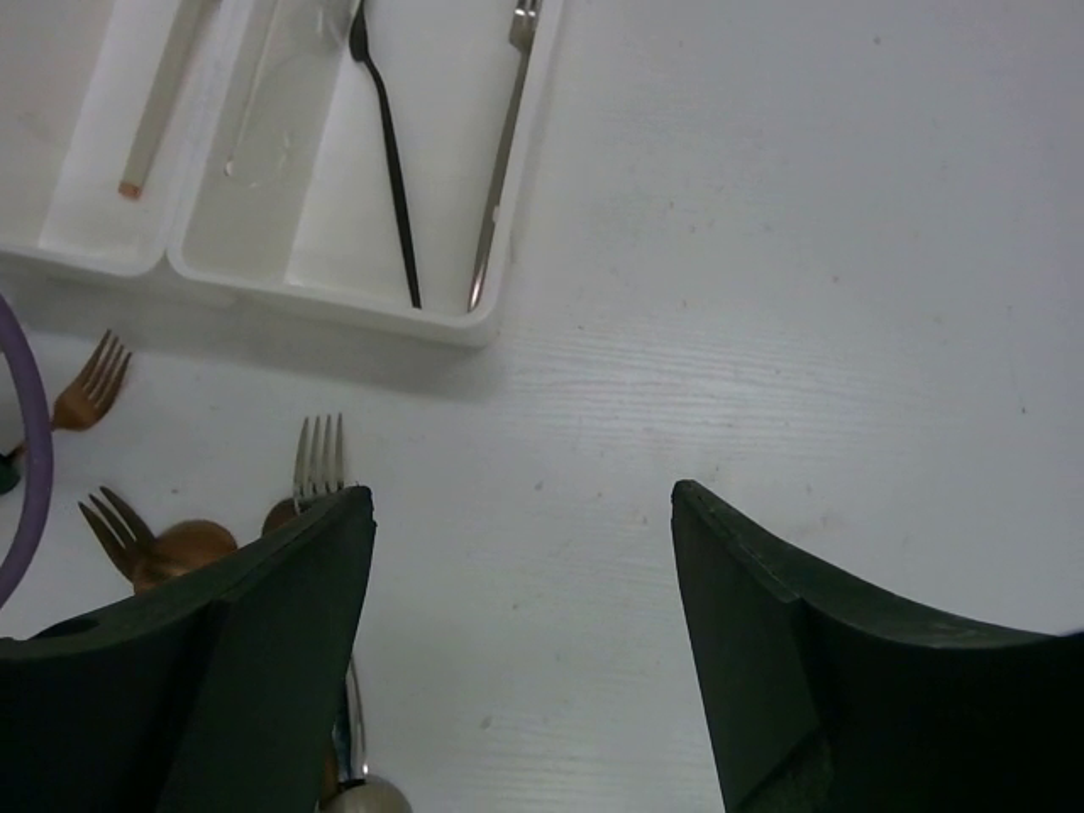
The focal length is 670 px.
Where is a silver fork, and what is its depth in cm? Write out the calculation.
Location: (322, 458)
Edges: (295, 464), (344, 464)
Size in pixels = 344 - 295 = 49 px
True size ≈ 2.7 cm
Depth = focal length · true size / size in pixels = 670 · 2.7 / 49 = 36.9 cm
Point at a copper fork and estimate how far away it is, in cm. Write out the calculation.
Location: (92, 393)
Edges: (64, 429), (124, 349)
Size in pixels = √((124 - 64)² + (429 - 349)²) = 100 px
True size ≈ 5.3 cm
Depth = focal length · true size / size in pixels = 670 · 5.3 / 100 = 35.5 cm
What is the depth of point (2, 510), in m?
0.353
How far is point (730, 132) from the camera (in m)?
0.386
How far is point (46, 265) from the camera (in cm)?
29.5
